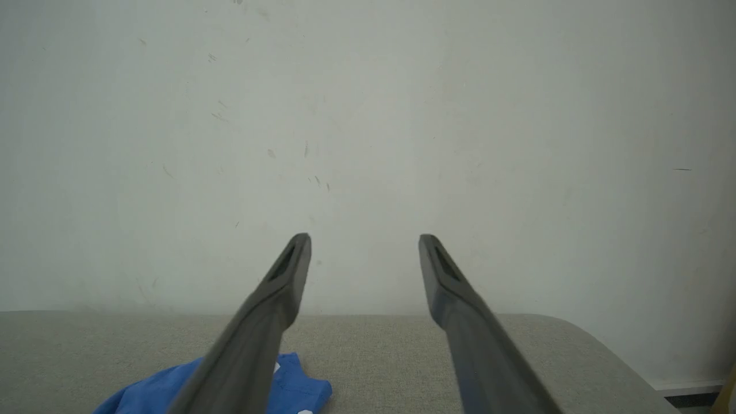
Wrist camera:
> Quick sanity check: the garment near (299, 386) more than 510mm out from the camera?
no
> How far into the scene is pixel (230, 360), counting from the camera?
64mm.
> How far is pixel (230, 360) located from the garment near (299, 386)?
272mm
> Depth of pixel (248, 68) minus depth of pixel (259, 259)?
Looks like -95mm.
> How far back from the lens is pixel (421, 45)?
Around 446mm.
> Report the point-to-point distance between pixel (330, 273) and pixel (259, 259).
It's about 141mm.
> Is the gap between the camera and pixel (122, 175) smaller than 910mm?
yes
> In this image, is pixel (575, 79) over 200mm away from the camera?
yes
